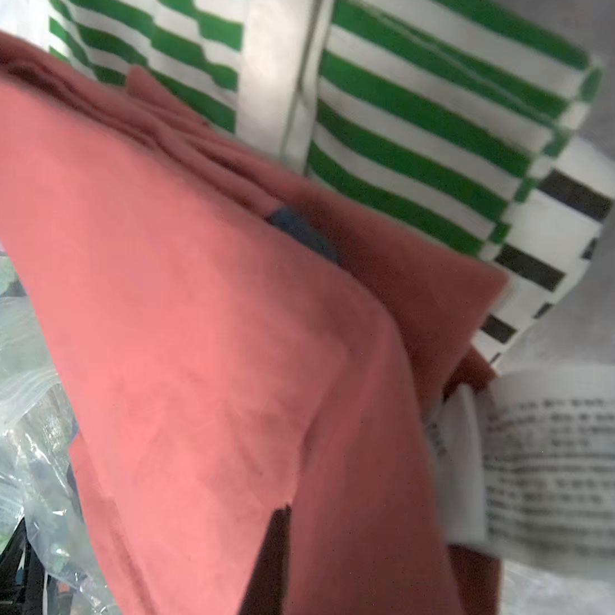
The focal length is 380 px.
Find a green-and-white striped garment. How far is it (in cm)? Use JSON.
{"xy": [454, 93], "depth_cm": 7.1}
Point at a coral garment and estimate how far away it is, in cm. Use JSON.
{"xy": [131, 192], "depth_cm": 8.9}
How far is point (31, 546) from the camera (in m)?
0.38
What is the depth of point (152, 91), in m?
0.10
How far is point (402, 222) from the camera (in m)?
0.09
